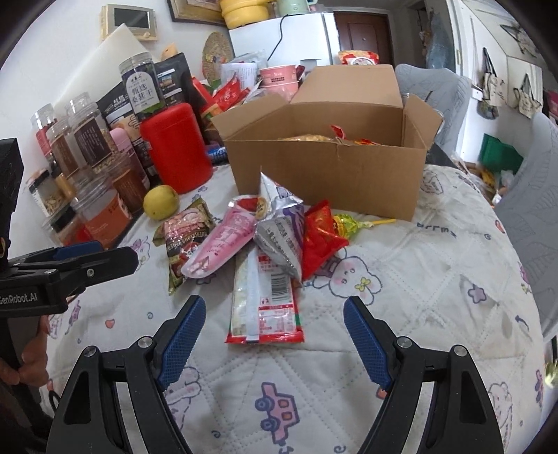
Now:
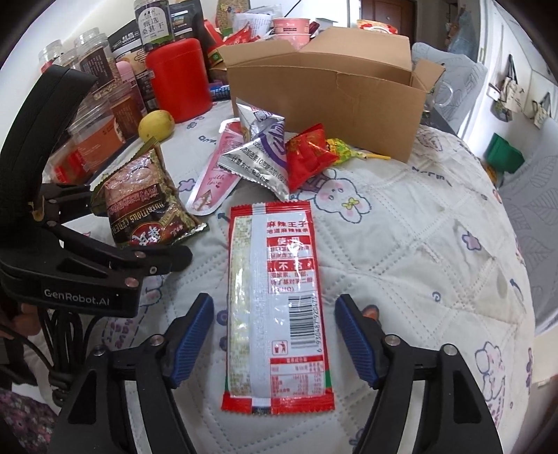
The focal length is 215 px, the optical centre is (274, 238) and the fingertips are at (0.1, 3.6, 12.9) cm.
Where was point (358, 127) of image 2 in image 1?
[362, 194]
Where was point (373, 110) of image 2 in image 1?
[375, 177]
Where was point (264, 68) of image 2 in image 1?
[262, 142]
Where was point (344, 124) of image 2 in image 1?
[348, 193]
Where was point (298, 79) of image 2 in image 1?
[297, 153]
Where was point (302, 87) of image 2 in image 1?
[302, 160]
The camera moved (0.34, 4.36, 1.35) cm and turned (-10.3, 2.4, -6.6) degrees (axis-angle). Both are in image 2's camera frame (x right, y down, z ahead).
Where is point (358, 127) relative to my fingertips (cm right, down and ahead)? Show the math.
In image 1: (362, 194)
Lens distortion: too large to triangulate
Depth ≈ 19.2 cm
Right of the camera ≈ 8.8 cm
Down from the camera ≈ -11.6 cm
From the fingertips = (right, down, depth) - fingertips = (8.8, -11.6, 19.2) - (0.1, 3.6, 12.9) = (8.7, -15.2, 6.3) cm
Would closing now pinch that exact spot? no
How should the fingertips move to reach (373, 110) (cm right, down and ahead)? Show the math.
In image 1: (375, 177)
Lens distortion: too large to triangulate
Depth ≈ 16.8 cm
Right of the camera ≈ 9.7 cm
Down from the camera ≈ -12.5 cm
From the fingertips = (right, down, depth) - fingertips = (9.7, -12.5, 16.8) - (0.1, 3.6, 12.9) = (9.6, -16.1, 3.9) cm
Would closing now pinch that exact spot? no
